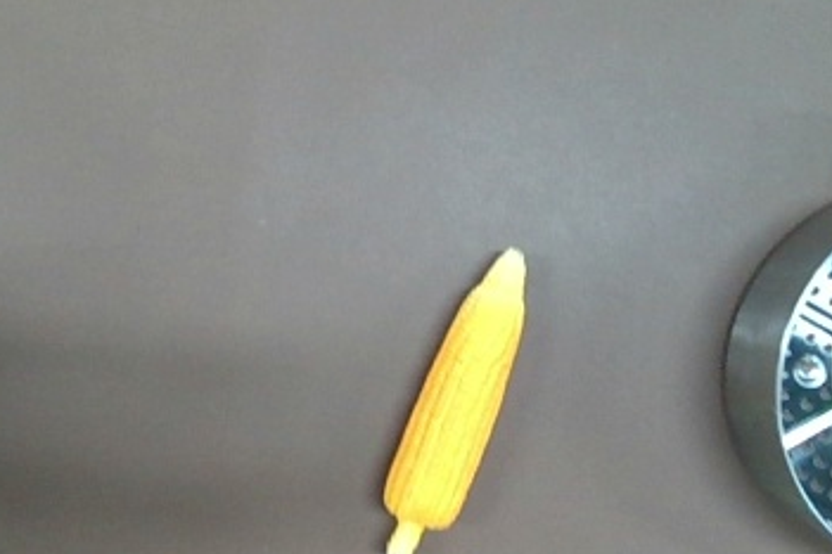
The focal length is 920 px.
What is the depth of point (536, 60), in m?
0.56
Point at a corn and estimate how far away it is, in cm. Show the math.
Pixel: (449, 432)
Edge pixels: (423, 393), (494, 420)
Size in the image = sqrt((494 - 423)^2 + (420 - 393)^2) = 76 px
Real size: about 4.6 cm
Depth = focal length * real size / size in the image = 920 * 4.6 / 76 = 55.7 cm
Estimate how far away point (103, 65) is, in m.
0.57
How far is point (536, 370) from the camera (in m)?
0.59
